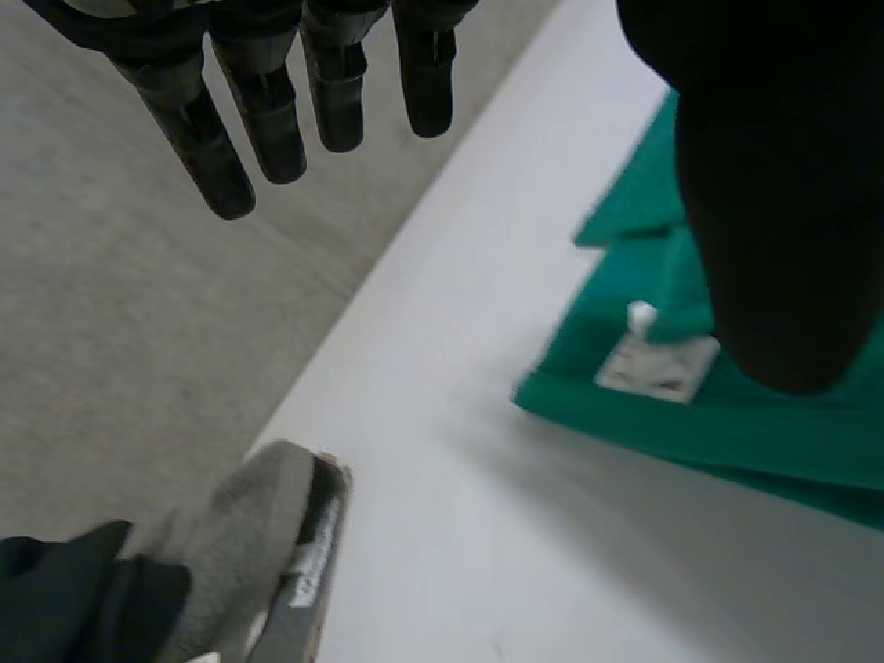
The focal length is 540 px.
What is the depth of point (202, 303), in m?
0.627
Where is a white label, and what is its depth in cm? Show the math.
Position in the image: (311, 558)
Edges: (295, 607), (328, 503)
Apparent size = sqrt((328 - 295)^2 + (607 - 503)^2) = 109 px
Physical size: about 6.7 cm
Depth = focal length * physical size / apparent size = 540 * 6.7 / 109 = 33.2 cm
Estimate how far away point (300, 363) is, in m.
0.681
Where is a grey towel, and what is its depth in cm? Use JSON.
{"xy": [235, 542], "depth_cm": 32.1}
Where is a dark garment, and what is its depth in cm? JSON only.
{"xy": [75, 604], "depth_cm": 25.2}
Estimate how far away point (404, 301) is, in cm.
51.8
